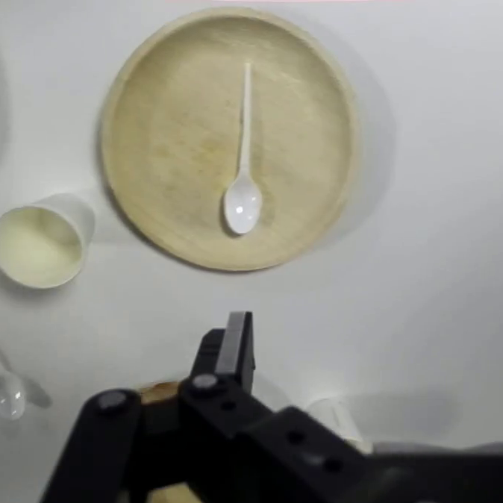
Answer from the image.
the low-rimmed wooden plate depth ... 504 mm.
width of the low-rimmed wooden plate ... 245 mm.
